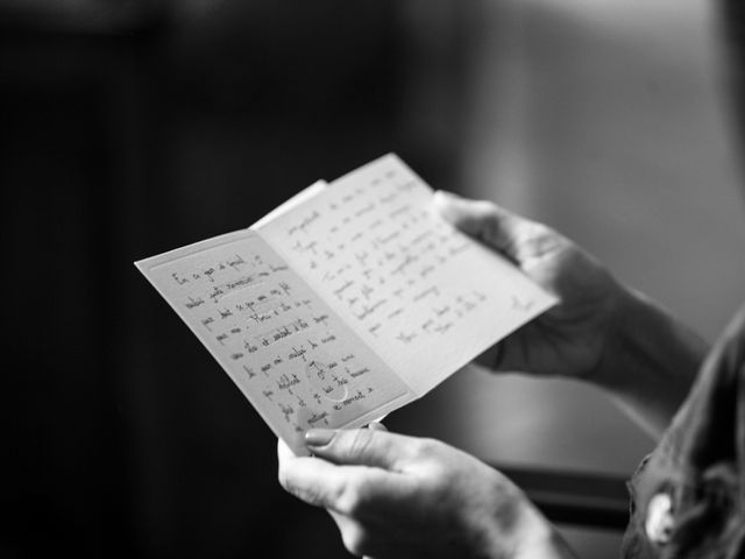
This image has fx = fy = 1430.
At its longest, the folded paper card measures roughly 19 centimetres.
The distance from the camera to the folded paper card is 75 centimetres.
